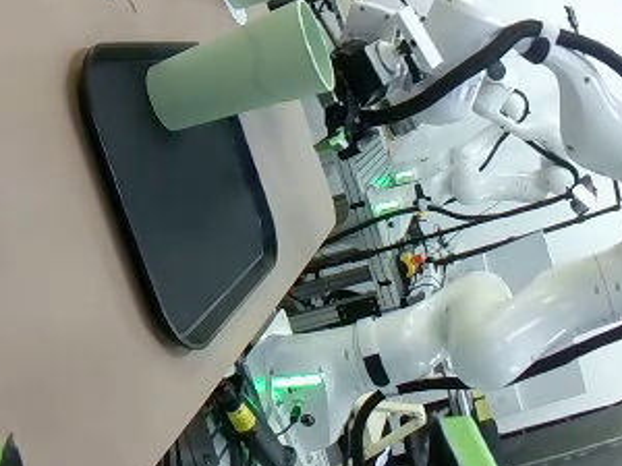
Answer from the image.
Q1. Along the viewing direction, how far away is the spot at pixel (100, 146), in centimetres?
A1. 56 cm

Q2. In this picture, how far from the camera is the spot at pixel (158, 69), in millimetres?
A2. 672 mm

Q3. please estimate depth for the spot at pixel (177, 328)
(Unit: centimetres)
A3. 61 cm

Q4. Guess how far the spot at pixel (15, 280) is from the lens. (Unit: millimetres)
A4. 414 mm

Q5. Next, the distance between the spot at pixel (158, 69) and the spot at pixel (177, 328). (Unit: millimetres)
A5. 241 mm

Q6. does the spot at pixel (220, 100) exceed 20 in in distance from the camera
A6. Yes

